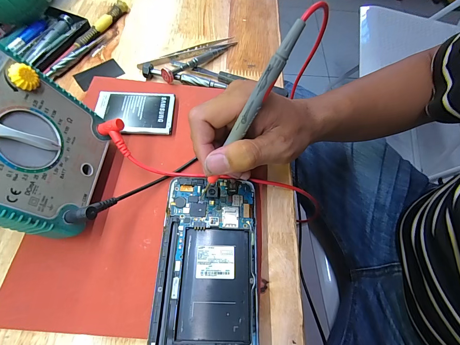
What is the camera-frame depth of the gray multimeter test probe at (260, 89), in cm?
19.1
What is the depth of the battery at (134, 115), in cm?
27.3
